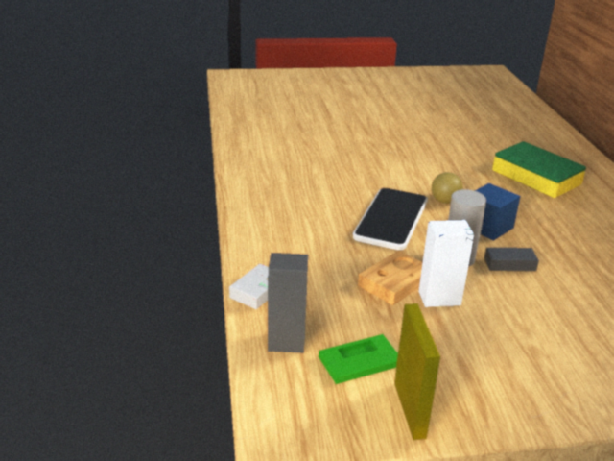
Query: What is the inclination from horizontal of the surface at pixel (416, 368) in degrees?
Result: 90
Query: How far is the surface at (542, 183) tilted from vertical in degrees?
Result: 1
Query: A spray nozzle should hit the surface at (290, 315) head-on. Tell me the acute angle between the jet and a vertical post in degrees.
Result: 90
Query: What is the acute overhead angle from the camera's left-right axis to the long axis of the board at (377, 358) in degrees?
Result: 23
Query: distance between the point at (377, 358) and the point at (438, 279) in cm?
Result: 12.4
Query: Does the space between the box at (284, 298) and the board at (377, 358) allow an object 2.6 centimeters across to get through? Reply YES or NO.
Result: NO
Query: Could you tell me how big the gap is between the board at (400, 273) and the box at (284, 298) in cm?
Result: 10.6
